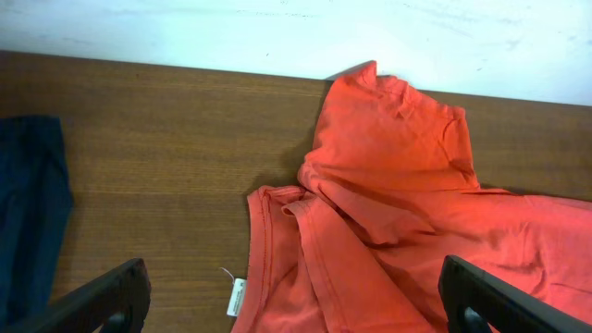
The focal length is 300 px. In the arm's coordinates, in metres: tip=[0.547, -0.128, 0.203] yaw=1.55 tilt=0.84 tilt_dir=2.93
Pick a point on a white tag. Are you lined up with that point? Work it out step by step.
White tag: pixel (235, 298)
Going straight down, the gripper lands at: (250, 278)
Error right in the image ≈ -0.013 m
Error up in the image ≈ -0.017 m
Image right, in the arm's axes = (cos(yaw), sin(yaw)) = (cos(1.55), sin(1.55)) = (0.021, 1.000)
Image up, in the arm's axes = (-sin(yaw), cos(yaw)) = (-1.000, 0.021)
Move = error right × image right + error up × image up = -0.013 × (0.021, 1.000) + (-0.017) × (-1.000, 0.021) = (0.017, -0.013) m
New position = tip + move = (0.547, -0.128) + (0.017, -0.013) = (0.564, -0.141) m
Distance to move = √(0.017² + (-0.013)²) = 0.021 m
Lined up (within 0.02 m)? 0.021 ≥ 0.02, so no
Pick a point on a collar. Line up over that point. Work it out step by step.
Collar: pixel (393, 92)
Going straight down, the gripper lands at: (250, 278)
Error right in the image ≈ 0.158 m
Error up in the image ≈ 0.215 m
Image right, in the arm's axes = (cos(yaw), sin(yaw)) = (cos(1.55), sin(1.55)) = (0.021, 1.000)
Image up, in the arm's axes = (-sin(yaw), cos(yaw)) = (-1.000, 0.021)
Move = error right × image right + error up × image up = 0.158 × (0.021, 1.000) + 0.215 × (-1.000, 0.021) = (-0.212, 0.163) m
New position = tip + move = (0.547, -0.128) + (-0.212, 0.163) = (0.335, 0.035) m
Distance to move = √((-0.212)² + 0.163²) = 0.267 m
Lined up before moving (within 0.02 m)? 0.267 ≥ 0.02, so no
